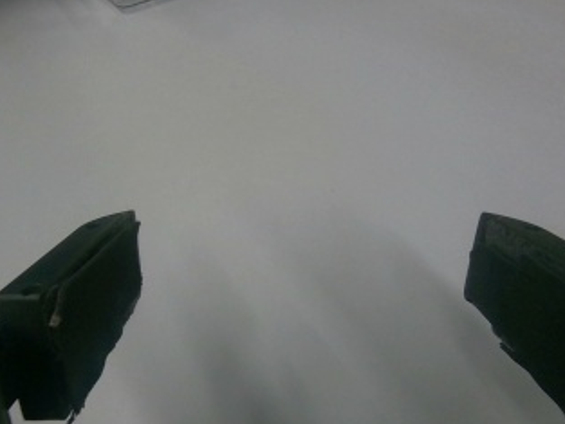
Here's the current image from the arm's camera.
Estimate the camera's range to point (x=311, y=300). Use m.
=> Close to 0.159 m.
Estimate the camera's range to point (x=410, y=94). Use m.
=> Close to 0.244 m.
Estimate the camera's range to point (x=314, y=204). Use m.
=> Close to 0.191 m.
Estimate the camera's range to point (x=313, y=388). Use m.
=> Close to 0.138 m.
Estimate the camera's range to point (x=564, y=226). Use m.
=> Close to 0.180 m.
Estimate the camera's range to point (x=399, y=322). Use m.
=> Close to 0.153 m.
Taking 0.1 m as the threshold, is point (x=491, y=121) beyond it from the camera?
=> Yes.
